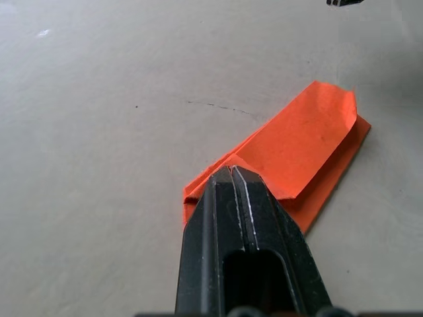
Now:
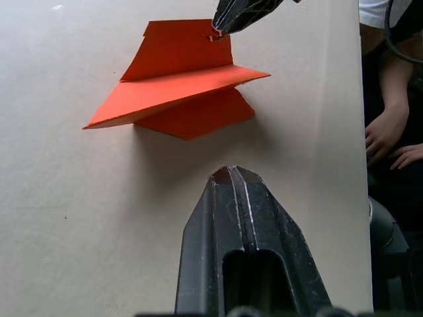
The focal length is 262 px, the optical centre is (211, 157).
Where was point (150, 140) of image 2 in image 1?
hidden
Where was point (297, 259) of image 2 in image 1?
on the gripper
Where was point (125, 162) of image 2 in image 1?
hidden
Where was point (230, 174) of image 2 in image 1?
on the gripper
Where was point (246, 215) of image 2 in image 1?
on the gripper
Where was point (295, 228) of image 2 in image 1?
on the gripper
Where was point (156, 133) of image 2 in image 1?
hidden
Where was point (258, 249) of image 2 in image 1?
on the gripper
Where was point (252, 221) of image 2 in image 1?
on the gripper
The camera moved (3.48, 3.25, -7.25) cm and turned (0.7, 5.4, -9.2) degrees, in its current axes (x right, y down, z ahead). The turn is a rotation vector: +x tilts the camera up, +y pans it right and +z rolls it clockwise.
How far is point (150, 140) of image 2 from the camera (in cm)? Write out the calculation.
In image 1: hidden, so can't triangulate
Depth by eye ≈ 17.4 cm
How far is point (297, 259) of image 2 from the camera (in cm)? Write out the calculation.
In image 1: it moves with the camera, so can't triangulate
Depth by eye ≈ 6.0 cm
